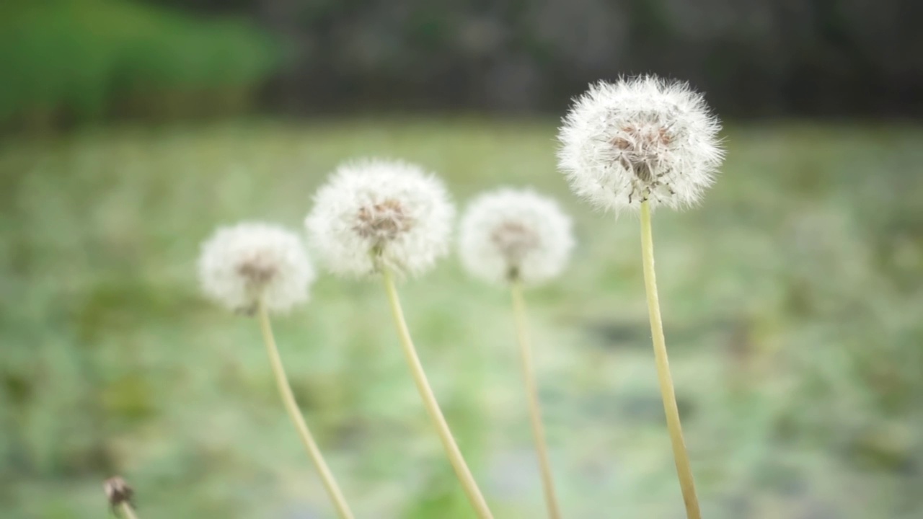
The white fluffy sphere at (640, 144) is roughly 43 mm across.
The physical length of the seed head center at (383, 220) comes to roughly 17 mm.
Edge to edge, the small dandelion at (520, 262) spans 32 mm.
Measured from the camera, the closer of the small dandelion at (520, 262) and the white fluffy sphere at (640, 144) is the white fluffy sphere.
